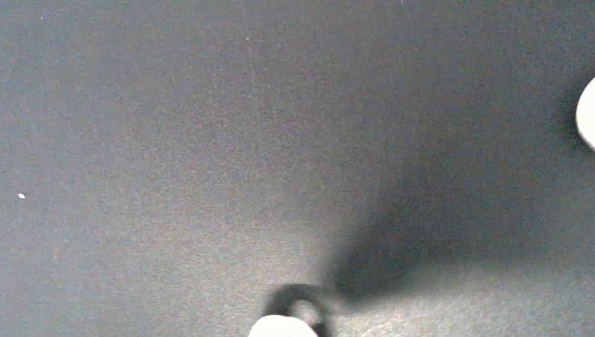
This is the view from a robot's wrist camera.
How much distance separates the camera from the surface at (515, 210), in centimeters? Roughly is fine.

11 cm

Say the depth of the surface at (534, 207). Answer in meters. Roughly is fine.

0.10 m

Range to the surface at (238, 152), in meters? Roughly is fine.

0.13 m

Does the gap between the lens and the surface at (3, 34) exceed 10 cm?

yes

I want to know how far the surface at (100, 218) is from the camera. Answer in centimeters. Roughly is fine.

15 cm

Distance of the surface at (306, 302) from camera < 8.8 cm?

no

